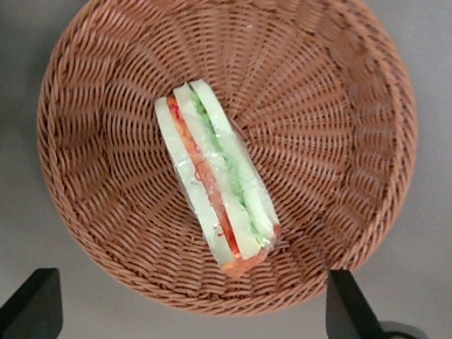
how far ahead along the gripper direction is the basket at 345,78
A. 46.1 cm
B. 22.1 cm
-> B. 22.1 cm
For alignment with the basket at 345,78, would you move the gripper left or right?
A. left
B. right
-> B. right
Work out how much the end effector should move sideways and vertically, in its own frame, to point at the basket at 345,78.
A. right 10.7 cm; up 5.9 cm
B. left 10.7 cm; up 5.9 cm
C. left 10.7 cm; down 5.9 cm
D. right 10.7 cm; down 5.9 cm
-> A. right 10.7 cm; up 5.9 cm
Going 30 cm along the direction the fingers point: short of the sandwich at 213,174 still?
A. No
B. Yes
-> A. No
